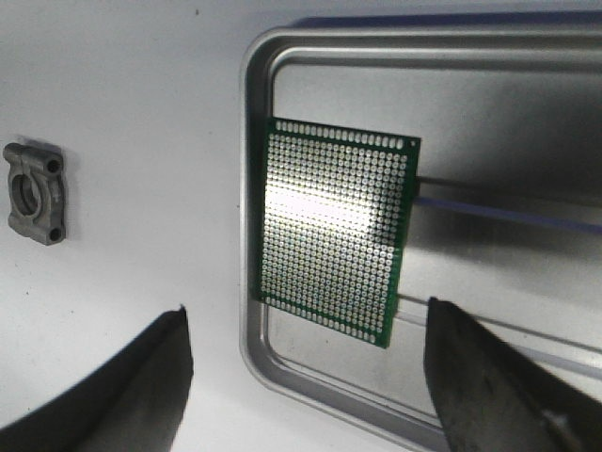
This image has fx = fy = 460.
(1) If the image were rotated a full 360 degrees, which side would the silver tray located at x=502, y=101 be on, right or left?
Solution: Right.
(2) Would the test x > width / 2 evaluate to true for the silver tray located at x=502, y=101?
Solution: Yes.
